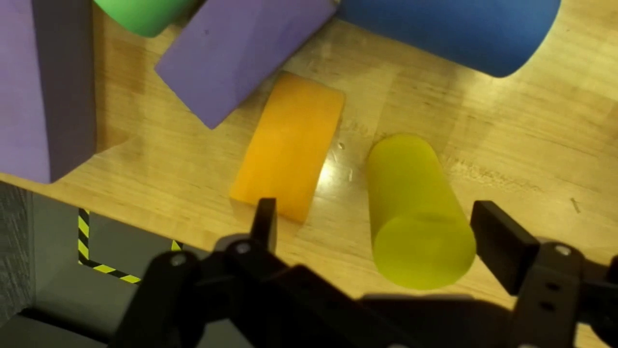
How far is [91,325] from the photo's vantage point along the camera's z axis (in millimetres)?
1803

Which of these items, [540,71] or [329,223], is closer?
[540,71]

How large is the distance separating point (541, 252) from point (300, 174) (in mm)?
95

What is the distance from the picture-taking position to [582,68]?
0.548 feet

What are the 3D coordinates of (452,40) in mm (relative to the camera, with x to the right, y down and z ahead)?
(55, -51, 135)

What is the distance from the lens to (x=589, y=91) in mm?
171

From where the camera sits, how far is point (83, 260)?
1632 millimetres

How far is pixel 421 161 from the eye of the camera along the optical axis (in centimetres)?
15.6

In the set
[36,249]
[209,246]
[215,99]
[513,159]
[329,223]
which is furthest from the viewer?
[36,249]

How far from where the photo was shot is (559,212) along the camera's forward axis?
0.199 metres

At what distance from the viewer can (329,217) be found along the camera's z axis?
21.8cm

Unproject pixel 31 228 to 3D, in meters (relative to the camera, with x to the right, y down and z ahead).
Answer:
(-1.238, 0.238, 1.582)

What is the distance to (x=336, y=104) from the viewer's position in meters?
0.178

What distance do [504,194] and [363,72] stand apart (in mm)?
104

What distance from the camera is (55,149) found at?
0.622 ft

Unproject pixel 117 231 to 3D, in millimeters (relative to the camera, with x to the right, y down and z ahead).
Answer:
(-839, 248, 1554)

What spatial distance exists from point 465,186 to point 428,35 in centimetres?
9.6

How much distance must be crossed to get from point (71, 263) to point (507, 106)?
6.369 ft

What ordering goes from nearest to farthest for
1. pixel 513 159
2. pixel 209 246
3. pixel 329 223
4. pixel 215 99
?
pixel 215 99 < pixel 513 159 < pixel 329 223 < pixel 209 246

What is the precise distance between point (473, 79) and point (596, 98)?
0.059 meters

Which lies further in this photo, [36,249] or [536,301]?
[36,249]

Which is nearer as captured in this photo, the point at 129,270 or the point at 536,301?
the point at 536,301

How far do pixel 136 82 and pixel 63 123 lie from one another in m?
0.043
